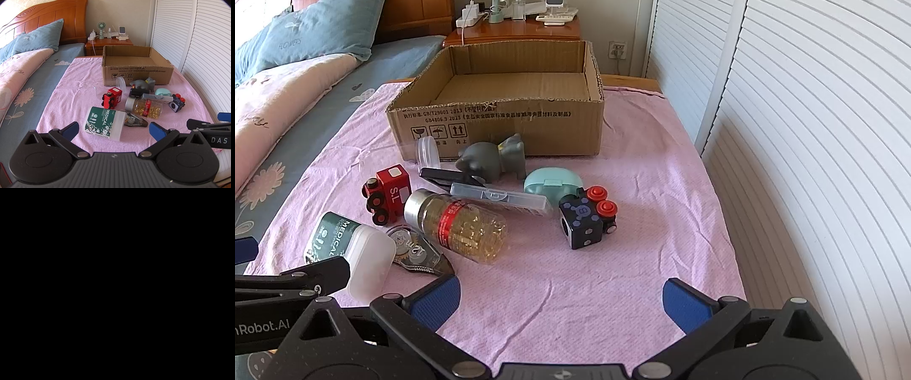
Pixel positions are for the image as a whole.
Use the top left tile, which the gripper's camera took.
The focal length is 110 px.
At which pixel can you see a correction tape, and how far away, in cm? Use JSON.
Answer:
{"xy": [135, 120], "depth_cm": 25.7}

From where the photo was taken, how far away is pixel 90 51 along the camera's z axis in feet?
3.200

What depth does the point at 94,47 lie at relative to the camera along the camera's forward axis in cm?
95.6

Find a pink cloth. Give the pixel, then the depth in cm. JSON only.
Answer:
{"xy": [75, 92], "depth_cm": 34.5}

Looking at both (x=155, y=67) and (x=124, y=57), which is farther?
(x=124, y=57)

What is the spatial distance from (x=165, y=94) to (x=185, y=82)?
6.80 inches

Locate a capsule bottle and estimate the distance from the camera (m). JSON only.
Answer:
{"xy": [144, 108], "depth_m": 0.250}

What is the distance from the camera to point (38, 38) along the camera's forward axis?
75.8 cm

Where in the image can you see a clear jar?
(120,85)

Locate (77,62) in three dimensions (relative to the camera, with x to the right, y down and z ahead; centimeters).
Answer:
(-18.4, -17.3, 50.6)

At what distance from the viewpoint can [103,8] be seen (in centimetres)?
96.3

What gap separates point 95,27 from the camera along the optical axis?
1.117 metres

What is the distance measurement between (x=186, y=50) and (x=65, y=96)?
0.787m

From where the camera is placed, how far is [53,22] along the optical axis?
2.783ft

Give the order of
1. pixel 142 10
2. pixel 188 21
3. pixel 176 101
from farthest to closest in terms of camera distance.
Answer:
1. pixel 142 10
2. pixel 188 21
3. pixel 176 101

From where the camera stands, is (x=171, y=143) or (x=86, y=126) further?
(x=86, y=126)

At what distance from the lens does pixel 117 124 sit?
20.9 centimetres

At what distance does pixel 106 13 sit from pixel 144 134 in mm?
1353

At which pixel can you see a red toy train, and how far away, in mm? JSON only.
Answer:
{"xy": [112, 98], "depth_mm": 263}

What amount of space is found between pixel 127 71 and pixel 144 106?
133mm

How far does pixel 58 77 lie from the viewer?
559 mm

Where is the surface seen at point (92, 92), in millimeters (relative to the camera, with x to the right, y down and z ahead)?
(-70, -14, 345)

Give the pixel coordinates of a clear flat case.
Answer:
[157, 97]
